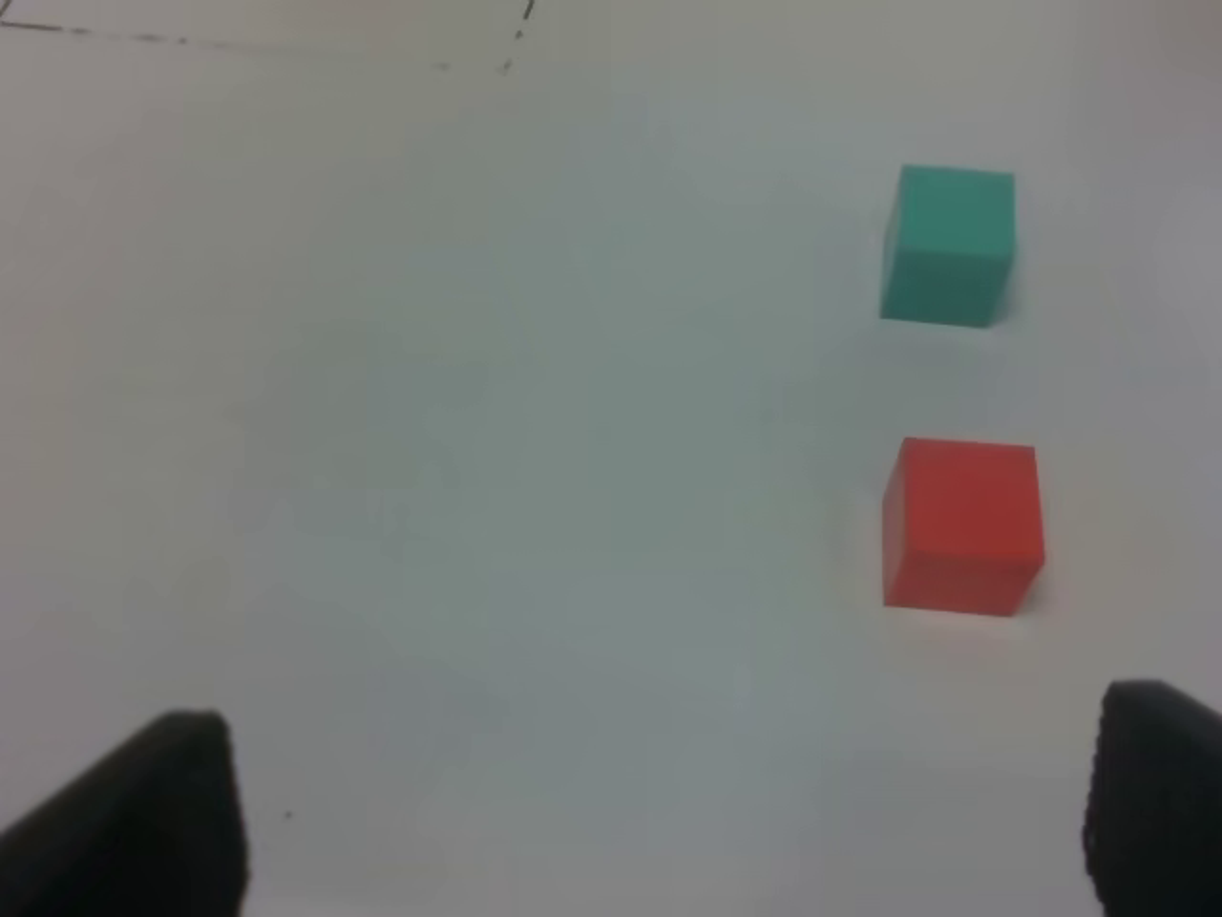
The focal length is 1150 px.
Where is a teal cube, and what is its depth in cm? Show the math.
Position in the image: (951, 234)
Edge pixels: (943, 324), (957, 170)
Apparent size = sqrt((957 - 943)^2 + (324 - 170)^2) = 155 px
Actual size ≈ 5.4 cm
Distance = focal length * actual size / apparent size = 1150 * 5.4 / 155 = 40.1 cm
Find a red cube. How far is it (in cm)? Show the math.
Position in the image: (961, 505)
Edge pixels: (958, 610), (969, 442)
Apparent size = sqrt((969 - 958)^2 + (610 - 442)^2) = 168 px
Actual size ≈ 5.1 cm
Distance = focal length * actual size / apparent size = 1150 * 5.1 / 168 = 34.9 cm
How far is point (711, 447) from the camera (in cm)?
38.8
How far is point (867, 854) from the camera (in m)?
0.31
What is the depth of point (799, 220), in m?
0.45
